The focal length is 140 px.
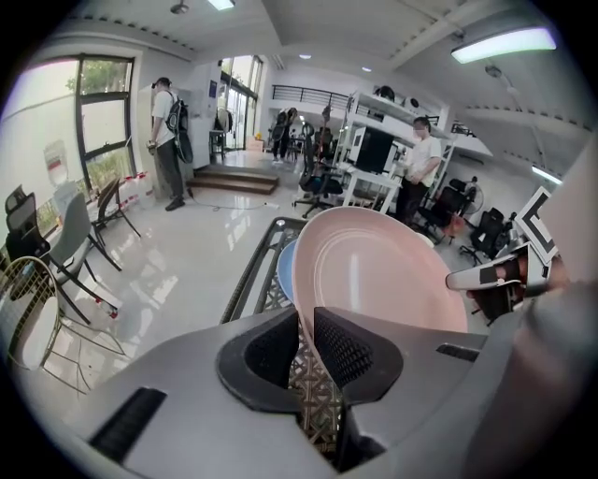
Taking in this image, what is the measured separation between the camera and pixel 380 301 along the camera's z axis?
5.88 inches

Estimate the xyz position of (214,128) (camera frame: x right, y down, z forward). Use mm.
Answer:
(-2392, -2972, 2862)

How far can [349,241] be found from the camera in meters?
0.177

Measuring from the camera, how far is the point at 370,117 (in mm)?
5659

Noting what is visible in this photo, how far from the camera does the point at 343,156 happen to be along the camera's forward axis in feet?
6.246

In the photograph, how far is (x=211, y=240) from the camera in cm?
130.4

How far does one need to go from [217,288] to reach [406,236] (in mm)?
1180

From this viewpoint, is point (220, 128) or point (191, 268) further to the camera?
point (220, 128)

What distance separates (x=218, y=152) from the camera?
10.699 ft

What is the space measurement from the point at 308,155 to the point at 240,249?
1.311 metres

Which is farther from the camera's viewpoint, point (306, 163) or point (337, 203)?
point (337, 203)

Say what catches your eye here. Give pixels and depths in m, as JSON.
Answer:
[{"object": "pink plate", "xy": [383, 272], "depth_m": 0.167}]

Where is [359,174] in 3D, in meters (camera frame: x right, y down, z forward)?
(0.582, -0.679, 1.358)

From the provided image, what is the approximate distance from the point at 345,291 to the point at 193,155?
3.473 meters

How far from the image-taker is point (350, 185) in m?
1.452

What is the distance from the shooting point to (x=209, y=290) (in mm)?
926

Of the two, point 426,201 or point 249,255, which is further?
point 426,201

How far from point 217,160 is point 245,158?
77.1 cm
